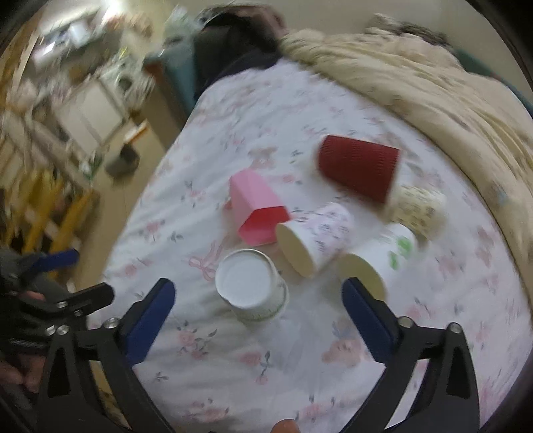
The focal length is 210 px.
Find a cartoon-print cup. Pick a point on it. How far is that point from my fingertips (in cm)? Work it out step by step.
Where the fingertips would meet: pixel (259, 278), depth ≈ 12.9 cm
Cartoon-print cup: pixel (309, 239), depth ≈ 19.1 cm
Ahead = object depth − fingertip depth = 19.1 − 12.9 = 6.2 cm
Right of the fingertips ≈ 4.8 cm
Down from the fingertips ≈ -1.9 cm
Distance = √(ahead² + right² + down²) = √(6.2² + 4.8² + (-1.9)²) = 8.1 cm
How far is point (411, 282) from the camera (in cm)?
19.5
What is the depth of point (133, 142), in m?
1.582
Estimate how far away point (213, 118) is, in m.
0.444
